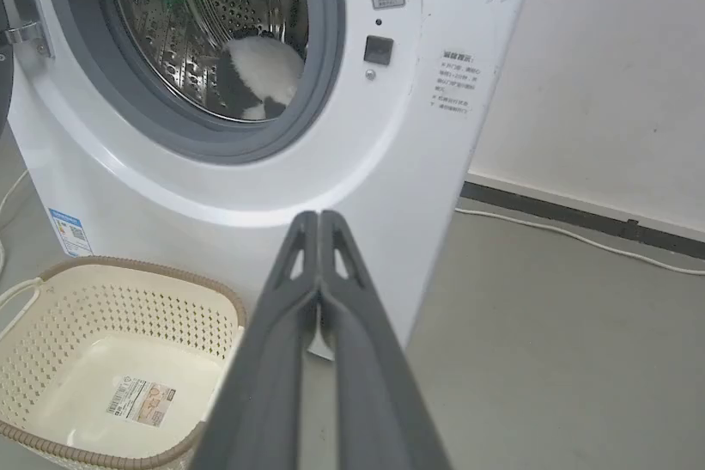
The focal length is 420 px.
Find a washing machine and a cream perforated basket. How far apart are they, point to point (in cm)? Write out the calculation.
Washing machine: pixel (57, 10), depth ≈ 46.1 cm
Cream perforated basket: pixel (94, 380), depth ≈ 59.9 cm
Difference across the image ≈ 47.2 cm
Depth difference = 59.9 - 46.1 = 13.8 cm
Total distance = √(difference across the image² + depth difference²) = √(47.2² + 13.8²) = 49.2 cm
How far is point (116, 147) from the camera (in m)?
0.554
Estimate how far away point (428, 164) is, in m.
0.370
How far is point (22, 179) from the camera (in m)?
0.973
